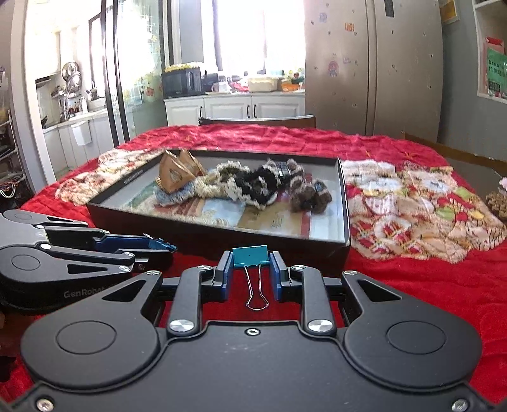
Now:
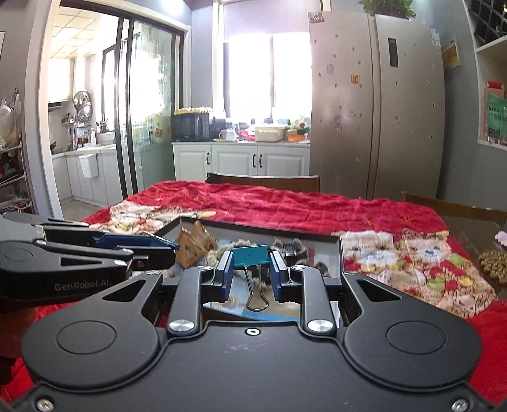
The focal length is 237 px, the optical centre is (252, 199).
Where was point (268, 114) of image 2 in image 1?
[261, 66]
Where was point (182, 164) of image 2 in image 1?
[175, 119]
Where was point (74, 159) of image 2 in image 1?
[67, 129]
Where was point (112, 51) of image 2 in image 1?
[97, 20]
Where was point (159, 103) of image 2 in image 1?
[149, 62]
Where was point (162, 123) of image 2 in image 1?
[153, 82]
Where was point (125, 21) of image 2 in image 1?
out of view
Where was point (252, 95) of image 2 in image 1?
[244, 48]
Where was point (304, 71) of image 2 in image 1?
[296, 23]
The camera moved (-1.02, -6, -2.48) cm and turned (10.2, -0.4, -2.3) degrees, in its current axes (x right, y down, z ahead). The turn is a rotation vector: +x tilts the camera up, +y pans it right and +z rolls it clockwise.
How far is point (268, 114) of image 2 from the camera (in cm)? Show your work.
Match in image 1: (261, 66)
Lens distortion: too large to triangulate
Estimated depth ≈ 229.0 cm
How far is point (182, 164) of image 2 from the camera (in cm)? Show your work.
Match in image 1: (175, 119)
Lens distortion: too large to triangulate
Estimated depth ≈ 227.5 cm
